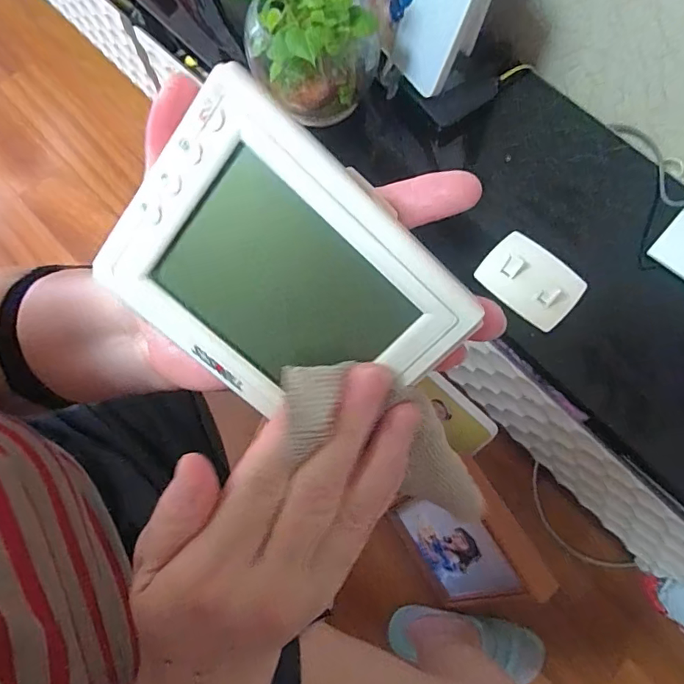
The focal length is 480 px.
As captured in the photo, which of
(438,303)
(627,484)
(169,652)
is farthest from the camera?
(627,484)

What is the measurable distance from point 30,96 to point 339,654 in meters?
1.455

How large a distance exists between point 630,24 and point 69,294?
75.0 cm

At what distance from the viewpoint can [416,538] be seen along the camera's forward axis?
0.816m

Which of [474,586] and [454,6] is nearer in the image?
[454,6]

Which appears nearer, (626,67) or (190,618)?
(190,618)

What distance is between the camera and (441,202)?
17.0cm

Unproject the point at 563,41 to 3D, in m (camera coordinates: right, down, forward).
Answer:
(0.328, -0.439, 0.709)

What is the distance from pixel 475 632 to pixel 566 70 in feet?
2.850

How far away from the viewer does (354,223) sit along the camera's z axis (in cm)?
15.3

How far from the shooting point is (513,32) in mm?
757

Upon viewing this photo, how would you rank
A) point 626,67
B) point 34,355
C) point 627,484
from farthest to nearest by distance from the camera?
point 626,67 > point 627,484 > point 34,355

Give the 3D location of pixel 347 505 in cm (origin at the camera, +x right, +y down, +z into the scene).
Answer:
(0.3, 6.2, 17.5)

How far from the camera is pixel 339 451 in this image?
16.4 centimetres

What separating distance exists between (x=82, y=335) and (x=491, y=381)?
57.9 cm

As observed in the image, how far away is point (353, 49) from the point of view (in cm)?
58.8

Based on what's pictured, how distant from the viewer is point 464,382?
773mm

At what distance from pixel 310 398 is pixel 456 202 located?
85 millimetres

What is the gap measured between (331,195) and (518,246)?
1.714ft

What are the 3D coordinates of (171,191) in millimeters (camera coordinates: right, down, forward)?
(-54, -48, 161)

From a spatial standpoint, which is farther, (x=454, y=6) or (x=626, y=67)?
(x=626, y=67)

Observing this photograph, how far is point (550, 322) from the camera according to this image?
0.582 m

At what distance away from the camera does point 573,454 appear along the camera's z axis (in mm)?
653
